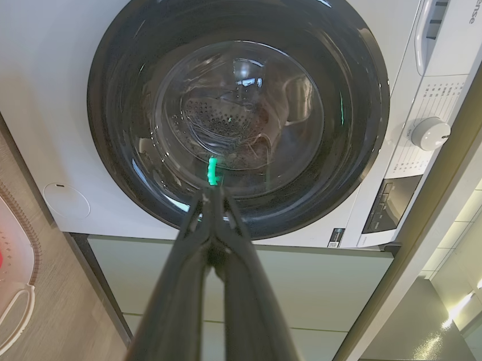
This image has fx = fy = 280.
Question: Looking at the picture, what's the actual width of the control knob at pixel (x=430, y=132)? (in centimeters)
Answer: Probably around 4.8 centimeters.

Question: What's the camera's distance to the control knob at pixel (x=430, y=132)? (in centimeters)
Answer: Looks like 42.1 centimeters.

